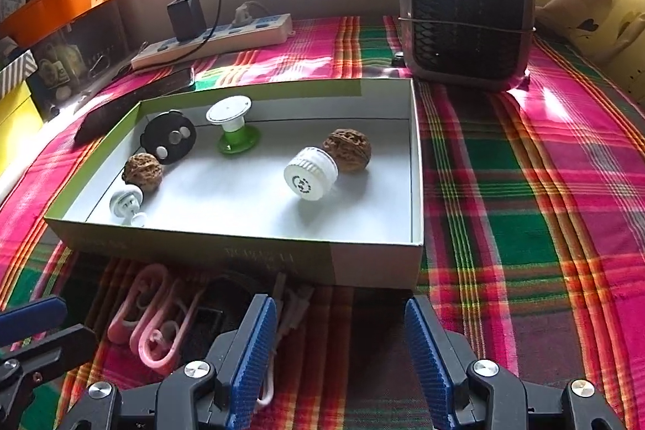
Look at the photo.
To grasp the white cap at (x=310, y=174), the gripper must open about 3.0 centimetres.
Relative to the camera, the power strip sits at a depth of 39.7 centimetres.
